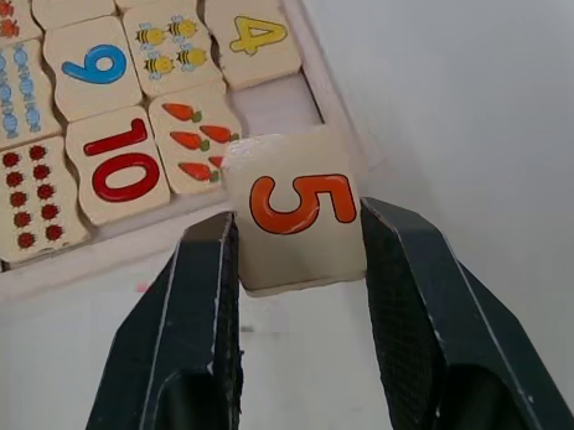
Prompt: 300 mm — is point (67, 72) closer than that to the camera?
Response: yes

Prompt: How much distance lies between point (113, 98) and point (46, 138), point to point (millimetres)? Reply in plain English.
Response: It's about 25 mm.

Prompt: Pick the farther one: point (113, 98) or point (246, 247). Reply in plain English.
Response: The farther one is point (113, 98).

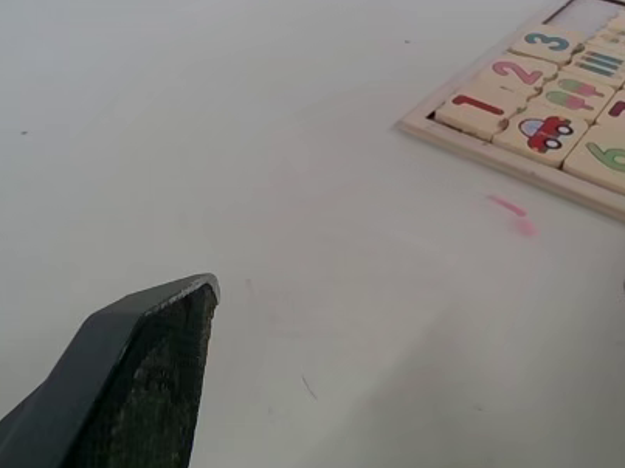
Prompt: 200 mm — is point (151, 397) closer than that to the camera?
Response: yes

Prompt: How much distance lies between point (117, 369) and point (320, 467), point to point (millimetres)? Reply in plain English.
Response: It's about 84 mm.

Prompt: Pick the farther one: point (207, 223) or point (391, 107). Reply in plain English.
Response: The farther one is point (391, 107).

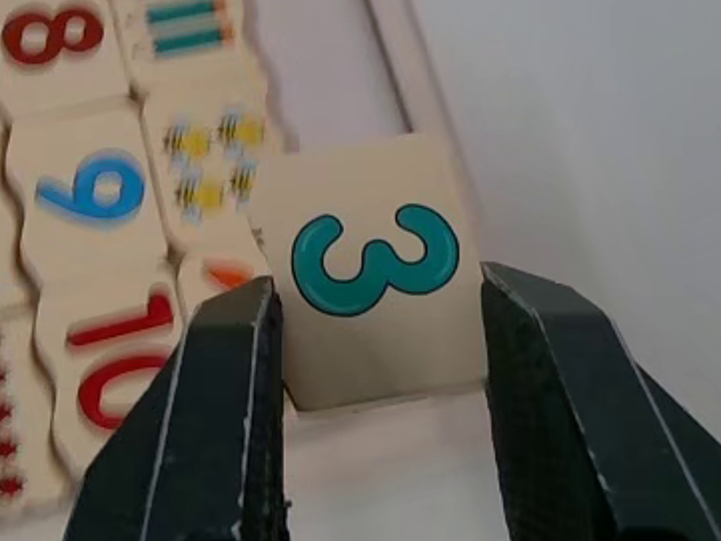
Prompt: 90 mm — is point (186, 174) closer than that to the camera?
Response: no

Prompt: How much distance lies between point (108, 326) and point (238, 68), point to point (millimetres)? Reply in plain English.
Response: It's about 61 mm.

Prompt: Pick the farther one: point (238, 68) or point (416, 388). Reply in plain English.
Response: The farther one is point (238, 68).

